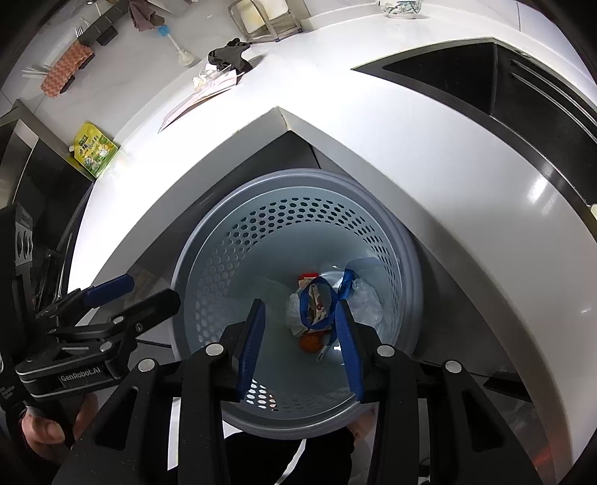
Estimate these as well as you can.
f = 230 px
The spot at (x=213, y=209) is how far from the camera? About 26.1 cm
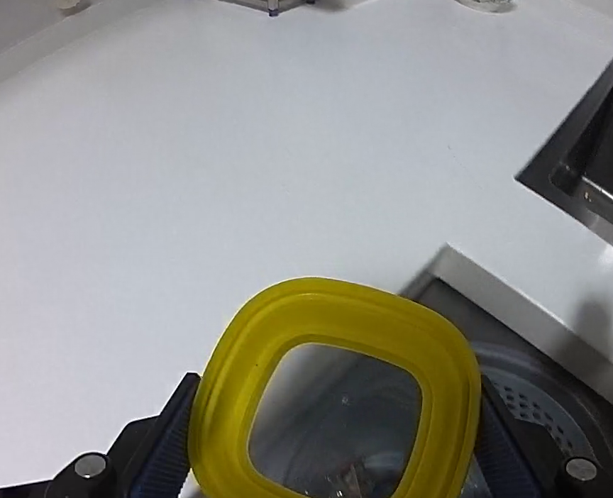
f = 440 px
The spot at (x=154, y=431) is how far from the camera? About 8.8 cm
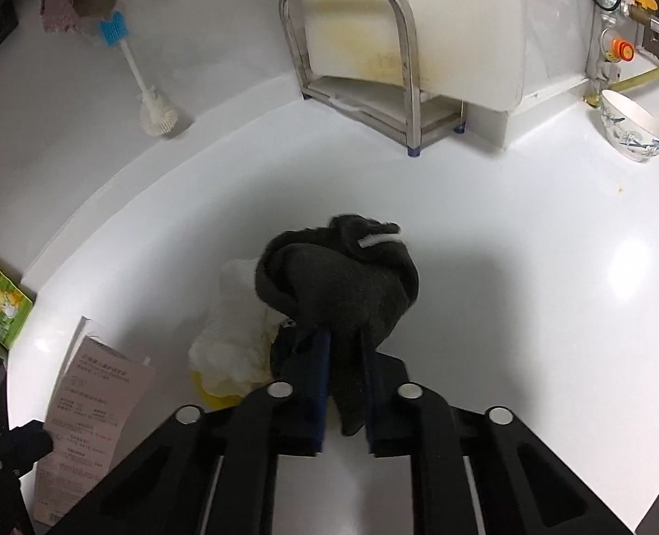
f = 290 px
The spot at (x=438, y=246) is how far from the camera? About 19.8 cm
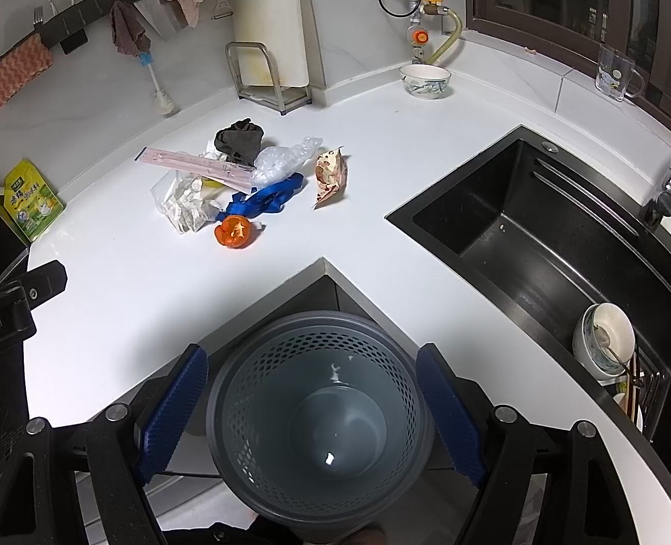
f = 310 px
The spot at (x=392, y=203) is how far from the camera? About 40.8 cm
